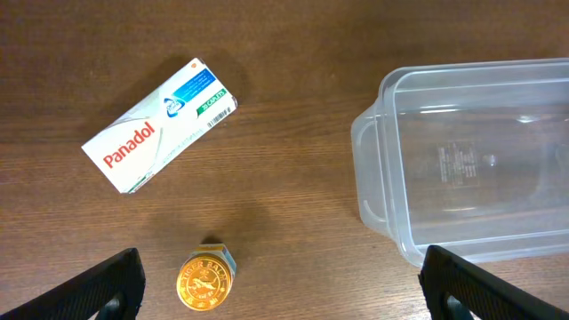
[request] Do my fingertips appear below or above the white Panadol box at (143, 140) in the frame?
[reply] below
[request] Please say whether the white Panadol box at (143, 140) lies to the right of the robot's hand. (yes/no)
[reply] no
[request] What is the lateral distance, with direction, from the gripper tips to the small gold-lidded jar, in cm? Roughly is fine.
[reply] left by 6 cm
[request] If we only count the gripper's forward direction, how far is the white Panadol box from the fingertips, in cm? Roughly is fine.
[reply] 15 cm
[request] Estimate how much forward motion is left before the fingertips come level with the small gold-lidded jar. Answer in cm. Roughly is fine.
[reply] 8 cm
